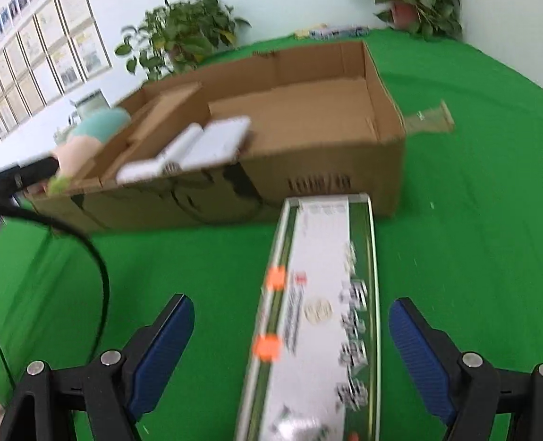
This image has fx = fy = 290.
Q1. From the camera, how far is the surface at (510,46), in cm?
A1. 44.9 centimetres

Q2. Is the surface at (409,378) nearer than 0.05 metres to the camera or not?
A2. no

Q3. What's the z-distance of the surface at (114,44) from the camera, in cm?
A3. 118.3 centimetres

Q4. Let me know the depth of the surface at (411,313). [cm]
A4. 9.1 centimetres

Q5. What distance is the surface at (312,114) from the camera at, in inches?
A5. 14.9 inches

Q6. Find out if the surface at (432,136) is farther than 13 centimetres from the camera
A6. yes

